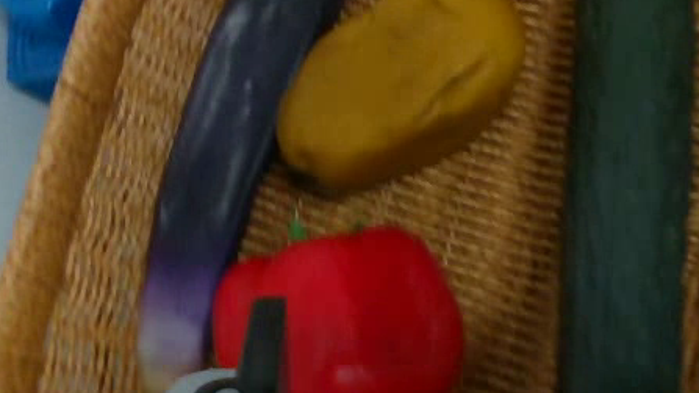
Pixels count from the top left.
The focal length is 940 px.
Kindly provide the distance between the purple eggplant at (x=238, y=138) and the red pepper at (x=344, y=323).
9 centimetres.

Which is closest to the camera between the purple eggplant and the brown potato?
The brown potato.

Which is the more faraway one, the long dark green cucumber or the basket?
The basket.

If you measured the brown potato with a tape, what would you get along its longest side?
10 centimetres.

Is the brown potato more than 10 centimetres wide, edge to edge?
No.

